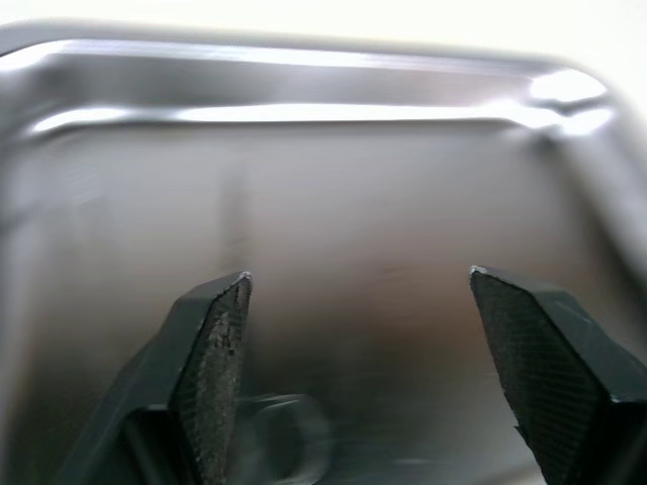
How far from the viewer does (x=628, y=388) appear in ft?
0.188

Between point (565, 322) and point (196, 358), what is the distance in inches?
2.47

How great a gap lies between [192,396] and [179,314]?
15mm

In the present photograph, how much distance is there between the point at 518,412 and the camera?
0.080m

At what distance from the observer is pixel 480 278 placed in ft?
0.325

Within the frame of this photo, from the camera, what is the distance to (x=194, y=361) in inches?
2.51

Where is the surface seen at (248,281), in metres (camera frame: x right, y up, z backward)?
(-0.019, -0.009, -0.099)

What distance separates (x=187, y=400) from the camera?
6.1 centimetres

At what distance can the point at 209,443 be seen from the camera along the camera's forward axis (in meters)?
0.067

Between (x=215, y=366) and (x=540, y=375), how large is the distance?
5.9 centimetres

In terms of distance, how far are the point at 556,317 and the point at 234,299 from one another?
2.48 inches

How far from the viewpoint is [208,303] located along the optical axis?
0.243ft

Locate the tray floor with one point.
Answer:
(384, 202)

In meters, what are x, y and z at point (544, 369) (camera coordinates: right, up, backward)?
(0.039, -0.022, -0.071)

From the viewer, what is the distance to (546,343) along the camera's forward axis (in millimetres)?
70
